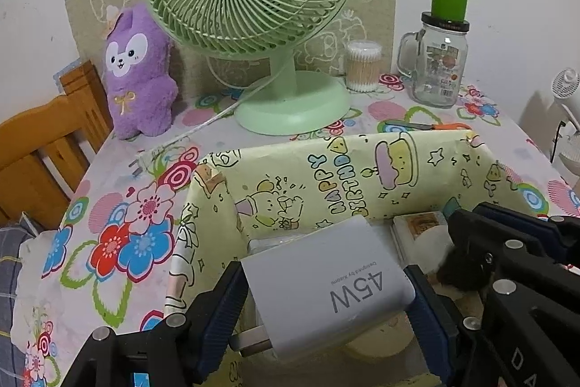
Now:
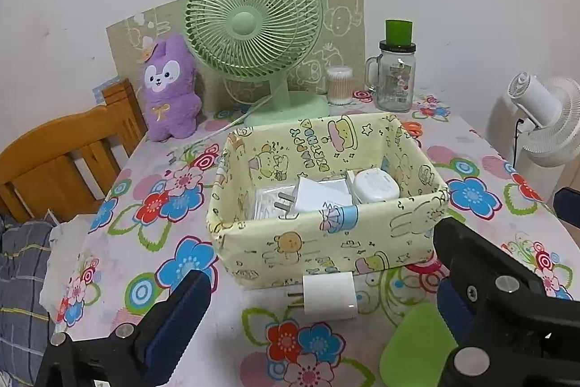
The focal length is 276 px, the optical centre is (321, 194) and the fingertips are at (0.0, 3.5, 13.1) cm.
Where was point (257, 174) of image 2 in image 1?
[251, 221]
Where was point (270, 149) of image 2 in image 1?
[271, 188]
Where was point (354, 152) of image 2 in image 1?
[411, 190]
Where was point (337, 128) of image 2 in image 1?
[390, 155]
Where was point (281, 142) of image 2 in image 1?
[292, 177]
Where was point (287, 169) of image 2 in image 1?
[300, 216]
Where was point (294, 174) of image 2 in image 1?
[311, 222]
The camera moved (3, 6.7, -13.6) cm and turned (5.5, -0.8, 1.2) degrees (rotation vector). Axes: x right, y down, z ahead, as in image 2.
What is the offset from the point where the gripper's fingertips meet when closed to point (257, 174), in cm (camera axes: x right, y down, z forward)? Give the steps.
Match in image 1: (251, 221)
Lens distortion: small
Corrected for the turn = (251, 221) rotated by (-5.5, 0.8, -1.2) degrees = (255, 249)
Disparity in y = 249 - 174 = 75 px
Pixels from centre = 249 - 194 = 55 px
Depth = (focal length * move down - pixels from centre * move ahead) / disparity = (276 * 6.7 - 55 * (-13.6)) / 75 = (1849.2 - (-748)) / 75 = 2597.2 / 75 = 34.6 cm
Right of the camera ≈ -8.3 cm
Down from the camera ≈ -2.6 cm
Offset = (right, down, depth) - fingertips = (-8.3, -2.6, 34.6) - (0.0, 3.5, 13.1) = (-8.3, -6.1, 21.5) cm
Between the fingers? no
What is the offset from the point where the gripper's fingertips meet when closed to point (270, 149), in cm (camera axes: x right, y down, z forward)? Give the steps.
Match in image 1: (271, 188)
Lens distortion: small
Corrected for the turn = (271, 188) rotated by (-5.5, 0.8, -1.2) degrees = (275, 216)
Disparity in y = 216 - 149 = 67 px
Pixels from centre = 216 - 194 = 22 px
Depth = (focal length * move down - pixels from centre * move ahead) / disparity = (276 * 6.7 - 22 * (-13.6)) / 67 = (1849.2 - (-299.2)) / 67 = 2148.4 / 67 = 32.1 cm
Right of the camera ≈ -6.2 cm
Down from the camera ≈ -5.3 cm
Offset = (right, down, depth) - fingertips = (-6.2, -5.3, 32.1) - (0.0, 3.5, 13.1) = (-6.2, -8.8, 19.0) cm
Between the fingers? no
